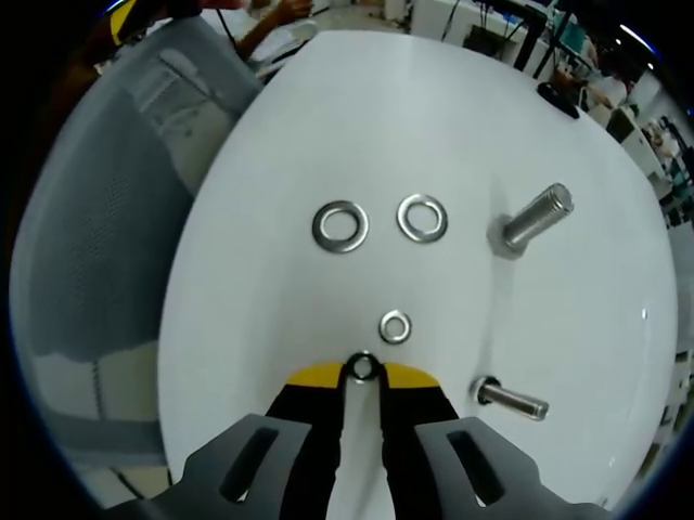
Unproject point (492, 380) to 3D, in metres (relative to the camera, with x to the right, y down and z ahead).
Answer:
(0.084, 0.071, 0.108)

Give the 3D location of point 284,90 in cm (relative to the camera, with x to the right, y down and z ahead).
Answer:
(-7.9, -19.7, 19.6)

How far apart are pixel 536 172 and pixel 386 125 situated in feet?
0.51

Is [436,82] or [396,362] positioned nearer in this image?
[396,362]

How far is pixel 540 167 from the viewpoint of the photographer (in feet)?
0.54

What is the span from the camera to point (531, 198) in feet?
0.50

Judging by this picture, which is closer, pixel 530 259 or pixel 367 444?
pixel 367 444

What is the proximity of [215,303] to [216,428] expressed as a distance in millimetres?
92

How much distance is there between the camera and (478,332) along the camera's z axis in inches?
4.92

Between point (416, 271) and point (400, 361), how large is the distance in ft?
0.18

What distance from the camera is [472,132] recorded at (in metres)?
0.17

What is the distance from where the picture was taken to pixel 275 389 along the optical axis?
118mm

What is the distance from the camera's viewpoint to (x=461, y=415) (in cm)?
11.0

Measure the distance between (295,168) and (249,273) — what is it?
85 mm

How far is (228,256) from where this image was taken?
0.14m

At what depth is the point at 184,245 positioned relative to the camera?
0.476ft

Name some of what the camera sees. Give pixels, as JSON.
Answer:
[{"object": "small steel ring washer", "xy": [363, 368]}]

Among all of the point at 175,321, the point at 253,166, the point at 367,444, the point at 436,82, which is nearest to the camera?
the point at 367,444
